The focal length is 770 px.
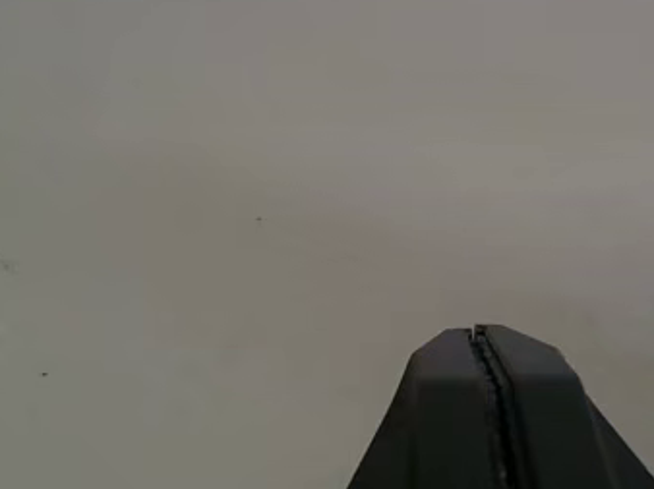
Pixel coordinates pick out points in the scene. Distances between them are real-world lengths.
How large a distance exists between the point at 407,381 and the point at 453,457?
1.4 centimetres

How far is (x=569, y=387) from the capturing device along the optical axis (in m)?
0.072

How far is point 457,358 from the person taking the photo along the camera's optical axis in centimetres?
8.2

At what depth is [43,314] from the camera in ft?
0.681

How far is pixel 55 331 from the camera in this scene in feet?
0.660

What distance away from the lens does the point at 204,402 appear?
17.9 cm

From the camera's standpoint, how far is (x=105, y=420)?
0.174 m

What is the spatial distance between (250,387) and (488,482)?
0.124 meters

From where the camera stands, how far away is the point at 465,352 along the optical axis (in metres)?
0.084

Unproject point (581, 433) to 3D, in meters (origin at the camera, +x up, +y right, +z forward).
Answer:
(-0.017, 0.023, 0.067)

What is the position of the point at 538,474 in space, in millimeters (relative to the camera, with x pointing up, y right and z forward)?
(-20, 18, 63)

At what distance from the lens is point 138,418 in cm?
17.5

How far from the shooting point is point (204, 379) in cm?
18.6

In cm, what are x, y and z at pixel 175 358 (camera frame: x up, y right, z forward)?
(-2.9, -3.8, 19.2)
